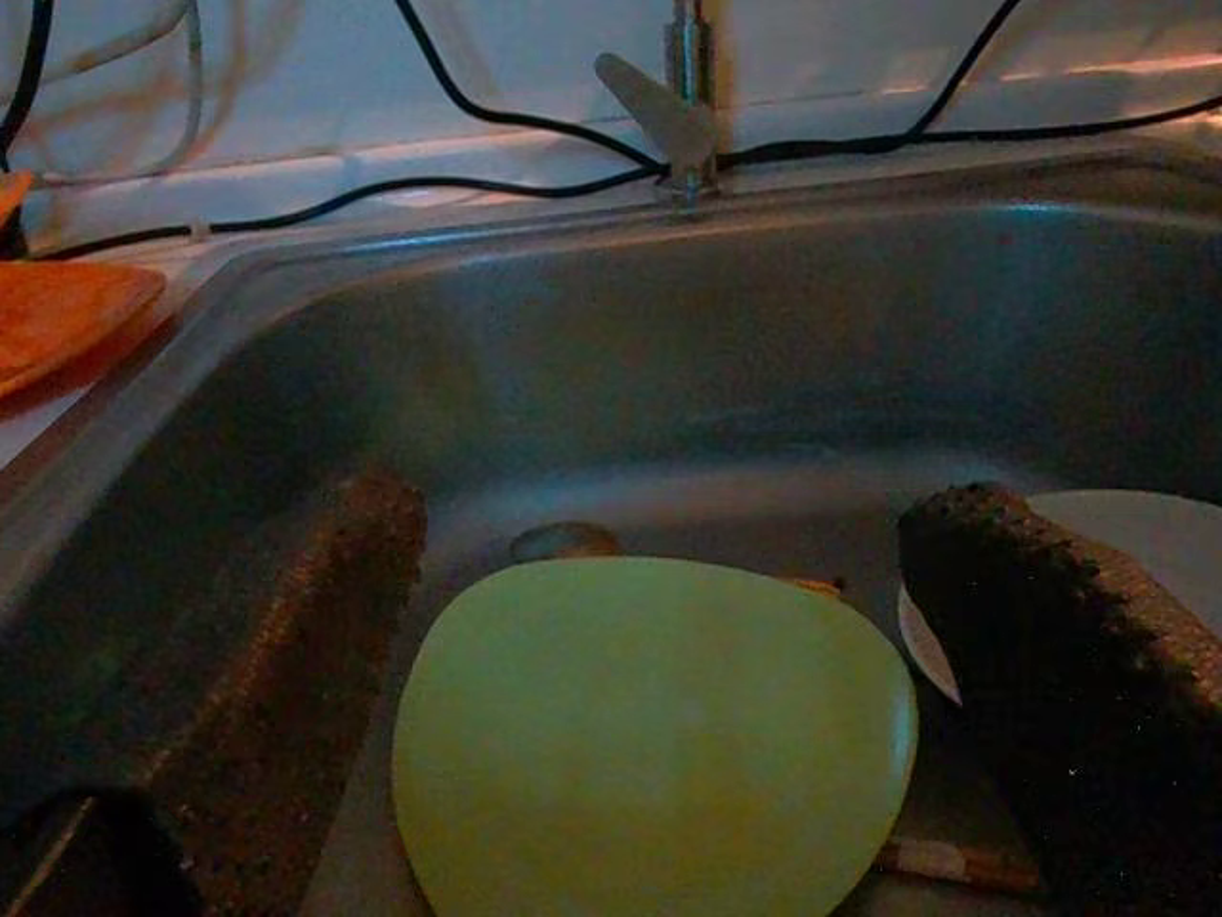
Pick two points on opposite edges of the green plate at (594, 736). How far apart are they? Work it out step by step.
Real size ≈ 22.1 cm
Edges: (394, 736), (917, 736)
Size in pixels = 917 - 394 = 523 px
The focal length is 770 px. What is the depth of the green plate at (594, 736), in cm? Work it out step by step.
Depth = focal length · real size / size in pixels = 770 · 22.1 / 523 = 32.5 cm
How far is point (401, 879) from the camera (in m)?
0.293
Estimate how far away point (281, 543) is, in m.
0.074
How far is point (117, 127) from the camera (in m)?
0.433
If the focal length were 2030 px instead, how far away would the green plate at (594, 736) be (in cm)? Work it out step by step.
Depth = focal length · real size / size in pixels = 2030 · 22.1 / 523 = 85.8 cm
